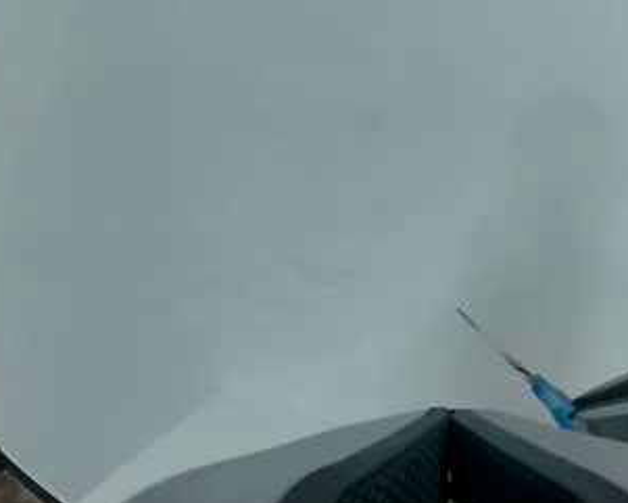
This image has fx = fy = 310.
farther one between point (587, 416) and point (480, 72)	point (480, 72)
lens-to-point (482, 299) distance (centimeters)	50.5
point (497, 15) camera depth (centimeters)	48.9
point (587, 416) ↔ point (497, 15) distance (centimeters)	73.0
